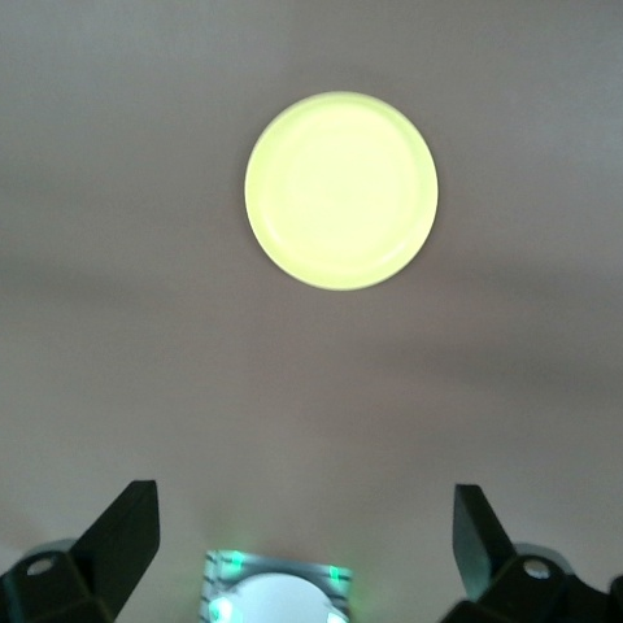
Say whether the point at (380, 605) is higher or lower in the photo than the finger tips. lower
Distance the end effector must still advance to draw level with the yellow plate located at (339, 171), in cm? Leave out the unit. 34.0
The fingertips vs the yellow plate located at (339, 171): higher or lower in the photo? lower
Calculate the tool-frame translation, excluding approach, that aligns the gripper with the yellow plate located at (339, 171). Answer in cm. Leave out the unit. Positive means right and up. [0.9, 15.8]
